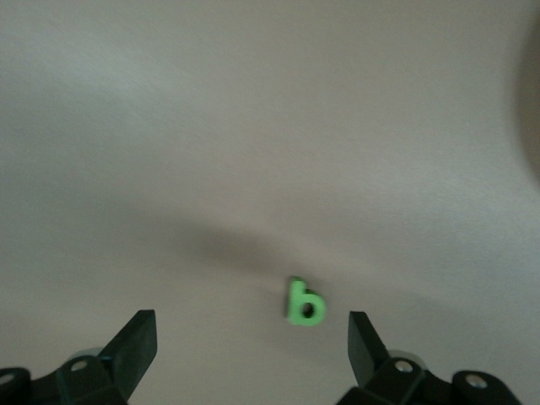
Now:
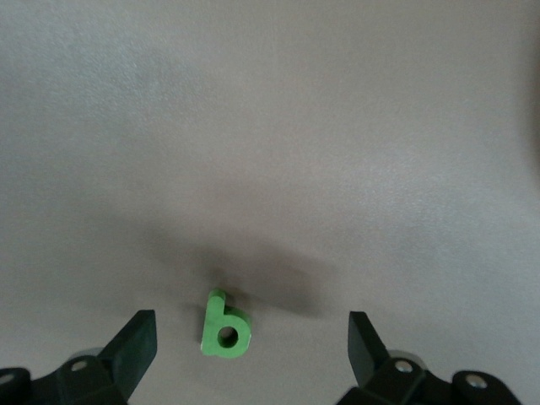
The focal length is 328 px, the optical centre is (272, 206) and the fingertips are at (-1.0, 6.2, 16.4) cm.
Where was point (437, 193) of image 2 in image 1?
[452, 193]
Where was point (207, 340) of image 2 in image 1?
[293, 313]
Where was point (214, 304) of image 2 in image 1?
[296, 286]
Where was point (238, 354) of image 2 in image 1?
[316, 323]
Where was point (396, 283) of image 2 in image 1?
[428, 262]
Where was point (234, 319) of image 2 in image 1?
[311, 297]
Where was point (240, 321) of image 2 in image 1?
[316, 298]
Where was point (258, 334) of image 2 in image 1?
[331, 307]
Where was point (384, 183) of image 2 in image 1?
[411, 189]
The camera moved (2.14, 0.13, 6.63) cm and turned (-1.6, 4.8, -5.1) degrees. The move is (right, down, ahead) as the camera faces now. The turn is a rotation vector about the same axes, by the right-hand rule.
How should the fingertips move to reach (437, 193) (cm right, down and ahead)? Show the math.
Match in image 1: (452, 193)
Lens distortion: small
Without the rotation = (452, 193) rotated by (1.6, -4.8, 5.1) degrees = (419, 199)
Disparity in x = 419 − 437 = -18 px
Pixels from centre = 419 − 272 = 147 px
Depth = (focal length × move right − pixels from centre × move ahead) / disparity = (328 × 2.14 − 147 × 6.63) / (-18) = (701.92 − 974.61) / (-18) = -272.69 / (-18) = 15.1 cm
Right of the camera = (x − centre x) × depth / focal length = (437 − 272) × 15.1 / 328 = 7.6 cm
Down from the camera = (y − centre y) × depth / focal length = (193 − 206) × 15.1 / 328 = -0.6 cm
Offset = (right, down, depth) − fingertips = (7.6, -0.6, 15.1) − (-1.0, 6.2, 16.4) = (8.6, -6.8, -1.3) cm
Between the fingers? no
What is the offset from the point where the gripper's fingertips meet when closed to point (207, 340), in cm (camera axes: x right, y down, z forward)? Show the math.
Match in image 1: (293, 313)
Lens distortion: small
Without the rotation = (293, 313) rotated by (1.6, -4.8, 5.1) degrees = (256, 303)
Disparity in x = 256 − 207 = 49 px
Pixels from centre = 256 − 272 = -16 px
Depth = (focal length × move right − pixels from centre × move ahead) / disparity = (328 × 2.14 − (-16) × 6.63) / 49 = (701.92 − (-106.08)) / 49 = 808 / 49 = 16.5 cm
Right of the camera = (x − centre x) × depth / focal length = (207 − 272) × 16.5 / 328 = -3.3 cm
Down from the camera = (y − centre y) × depth / focal length = (340 − 206) × 16.5 / 328 = 6.7 cm
Offset = (right, down, depth) − fingertips = (-3.3, 6.7, 16.5) − (-1.0, 6.2, 16.4) = (-2.3, 0.5, 0.1) cm
Between the fingers? maybe
